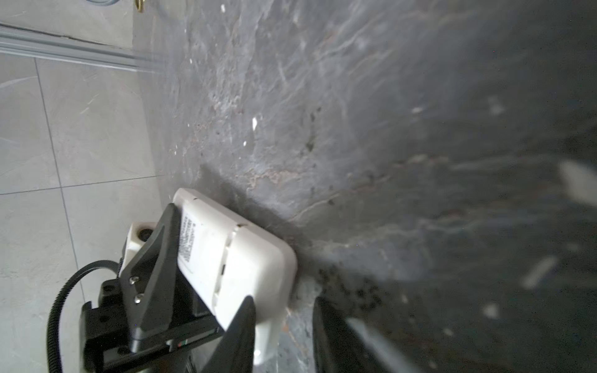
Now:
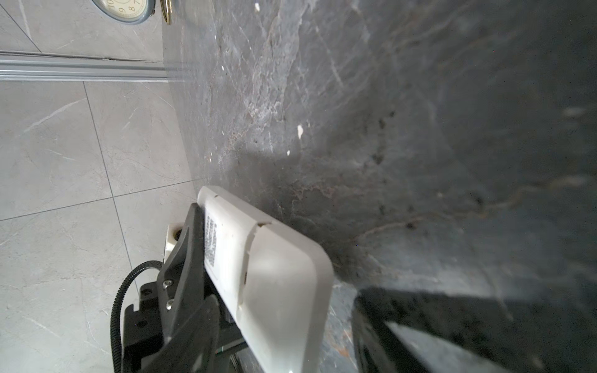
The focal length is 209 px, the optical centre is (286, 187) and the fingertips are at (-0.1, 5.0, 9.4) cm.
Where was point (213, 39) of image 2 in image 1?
[183, 32]
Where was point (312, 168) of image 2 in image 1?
[263, 157]
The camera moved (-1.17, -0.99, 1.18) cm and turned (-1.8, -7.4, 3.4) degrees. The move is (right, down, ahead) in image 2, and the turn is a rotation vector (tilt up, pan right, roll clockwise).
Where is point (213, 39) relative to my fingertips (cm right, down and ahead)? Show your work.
In image 1: (183, 32)
Lens distortion: small
Without the rotation = (183, 32) rotated by (1.8, 7.4, -3.4) degrees = (204, 36)
Shift in x = 204 - 213 = -9 px, too small to triangulate
Depth: about 18.0 cm
Right of the camera: about -6.3 cm
Down from the camera: about -12.0 cm
From the fingertips = (right, down, depth) - fingertips = (-6.3, -12.0, 18.0) - (-0.1, 5.0, 9.4) = (-6.2, -17.0, 8.6) cm
Is that point where the fingertips would close? no
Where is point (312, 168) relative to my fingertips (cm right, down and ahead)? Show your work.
In image 1: (263, 157)
Lens distortion: small
Without the rotation = (263, 157) rotated by (1.8, 7.4, -3.4) degrees = (288, 151)
Shift in x = 288 - 312 = -24 px
Pixels from centre = 288 - 286 = 2 px
Depth = (focal length * move right - pixels from centre * move ahead) / shift = (209 * (-1.17) - 2 * 1.18) / (-24) = (-244.53 - 2.36) / (-24) = -246.89 / (-24) = 10.3 cm
Right of the camera = (x - centre x) * depth / focal length = (312 - 286) * 10.3 / 209 = 1.3 cm
Down from the camera = (y - centre y) * depth / focal length = (168 - 187) * 10.3 / 209 = -0.9 cm
From the fingertips = (right, down, depth) - fingertips = (1.3, -0.9, 10.3) - (-0.1, 5.0, 9.4) = (1.4, -5.9, 0.9) cm
Is that point where the fingertips would close? no
